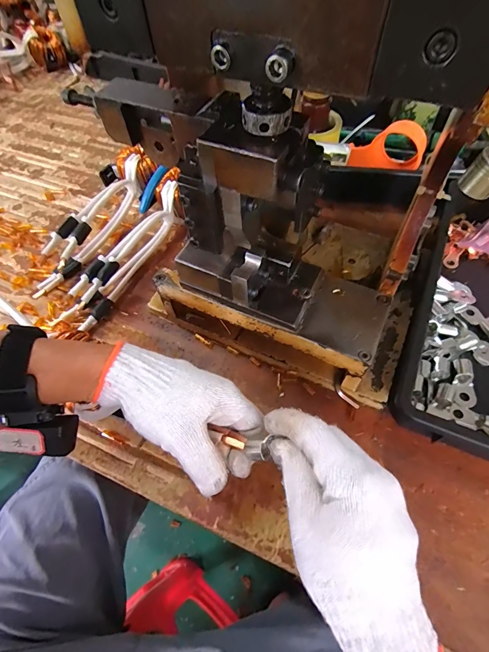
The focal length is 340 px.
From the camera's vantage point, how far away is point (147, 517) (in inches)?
37.77

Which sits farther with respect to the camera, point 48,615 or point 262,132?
point 48,615

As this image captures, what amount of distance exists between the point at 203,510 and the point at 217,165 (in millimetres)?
300

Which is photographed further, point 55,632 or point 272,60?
point 55,632

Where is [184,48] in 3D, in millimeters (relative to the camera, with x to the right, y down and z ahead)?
(-31, -145, 177)

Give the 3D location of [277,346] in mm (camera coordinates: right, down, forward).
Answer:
(39, 24, 390)

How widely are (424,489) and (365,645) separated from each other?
0.183 meters

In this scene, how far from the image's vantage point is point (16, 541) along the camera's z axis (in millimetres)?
385

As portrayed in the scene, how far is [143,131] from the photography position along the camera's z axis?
279 millimetres

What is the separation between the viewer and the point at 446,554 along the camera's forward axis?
0.973 ft

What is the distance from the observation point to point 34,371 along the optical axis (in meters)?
0.250

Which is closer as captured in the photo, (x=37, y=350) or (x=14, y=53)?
(x=37, y=350)

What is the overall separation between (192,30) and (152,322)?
329mm

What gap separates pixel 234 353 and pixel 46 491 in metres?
0.280

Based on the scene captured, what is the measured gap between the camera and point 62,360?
0.254 metres

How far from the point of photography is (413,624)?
0.598ft

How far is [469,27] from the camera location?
0.125m

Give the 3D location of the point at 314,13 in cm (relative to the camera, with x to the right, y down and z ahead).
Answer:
(3.0, -13.2, 14.3)

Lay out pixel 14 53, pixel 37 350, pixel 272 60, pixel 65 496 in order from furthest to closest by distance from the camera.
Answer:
pixel 14 53, pixel 65 496, pixel 37 350, pixel 272 60

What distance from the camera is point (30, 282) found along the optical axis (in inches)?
18.91

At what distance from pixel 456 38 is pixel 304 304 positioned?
22.5cm

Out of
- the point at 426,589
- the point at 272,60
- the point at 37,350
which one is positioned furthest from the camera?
the point at 426,589

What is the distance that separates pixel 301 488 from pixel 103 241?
1.479 feet
